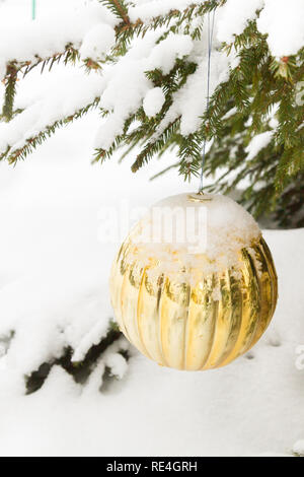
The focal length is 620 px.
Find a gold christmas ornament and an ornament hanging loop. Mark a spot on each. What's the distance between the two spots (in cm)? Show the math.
Gold christmas ornament: pixel (194, 283), depth ≈ 32.6 cm
Ornament hanging loop: pixel (207, 109), depth ≈ 33.4 cm
Difference across the image ≈ 9.4 cm
Depth difference = 33.4 − 32.6 = 0.8 cm
Distance = √(difference across the image² + depth difference²) = √(9.4² + 0.8²) = 9.4 cm
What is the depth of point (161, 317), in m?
0.34
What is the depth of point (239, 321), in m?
0.34
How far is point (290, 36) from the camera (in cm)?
25.0
